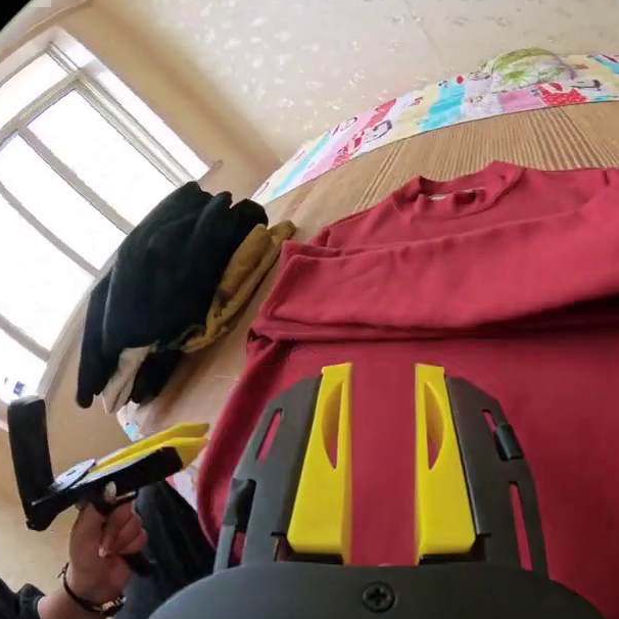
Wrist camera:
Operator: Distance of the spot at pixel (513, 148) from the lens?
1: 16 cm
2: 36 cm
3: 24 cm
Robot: 2: 36 cm
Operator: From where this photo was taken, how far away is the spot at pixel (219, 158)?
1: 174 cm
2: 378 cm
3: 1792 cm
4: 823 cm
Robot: 1: 174 cm
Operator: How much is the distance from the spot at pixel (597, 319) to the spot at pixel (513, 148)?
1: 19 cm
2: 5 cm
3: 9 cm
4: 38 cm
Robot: 4: 38 cm
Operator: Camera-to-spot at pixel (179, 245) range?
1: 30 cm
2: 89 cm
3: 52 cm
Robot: 3: 52 cm
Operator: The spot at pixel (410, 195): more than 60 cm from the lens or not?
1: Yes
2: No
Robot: 2: No
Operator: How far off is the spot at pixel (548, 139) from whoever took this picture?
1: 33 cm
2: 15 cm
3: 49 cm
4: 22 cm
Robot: 1: 33 cm
